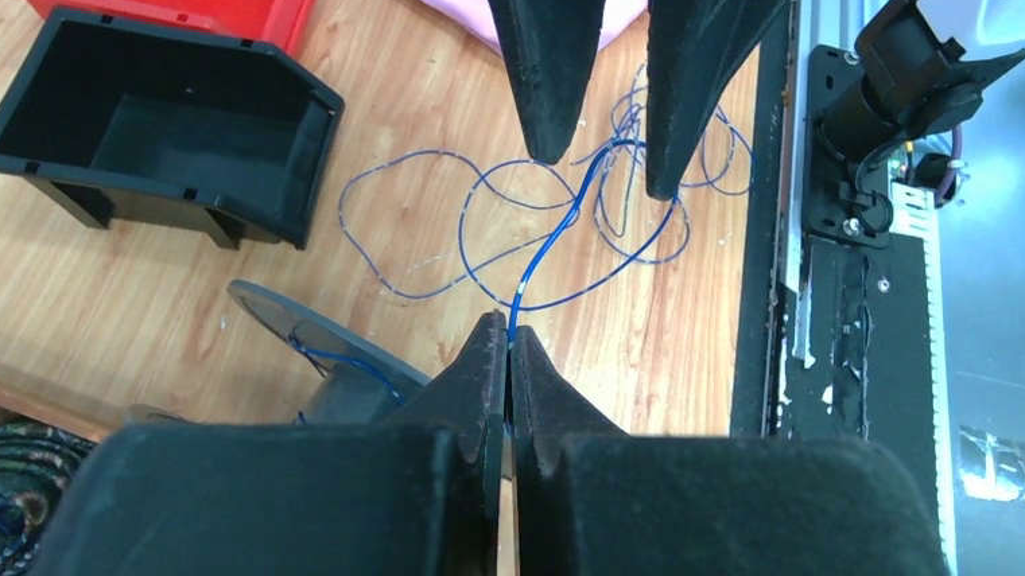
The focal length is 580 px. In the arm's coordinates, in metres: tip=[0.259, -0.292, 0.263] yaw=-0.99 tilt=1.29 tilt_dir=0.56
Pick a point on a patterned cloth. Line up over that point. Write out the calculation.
Patterned cloth: at (3, 474)
Where the gripper would land: (478, 442)
Gap right in the picture ≈ -0.239 m
Gap up in the picture ≈ -0.031 m
Picture right, in the arm's axes = (cos(yaw), sin(yaw)) = (cos(-0.99), sin(-0.99)) = (0.549, -0.836)
Picture up, in the arm's axes = (-sin(yaw), cos(yaw)) = (0.836, 0.549)
Move = gap right × picture right + gap up × picture up = -0.239 × (0.549, -0.836) + (-0.031) × (0.836, 0.549) = (-0.157, 0.183) m
New position = tip + move = (0.259, -0.292) + (-0.157, 0.183) = (0.102, -0.109) m
Distance to move = √((-0.157)² + 0.183²) = 0.241 m
Lined up before moving (within 0.02 m)? 0.241 ≥ 0.02, so no
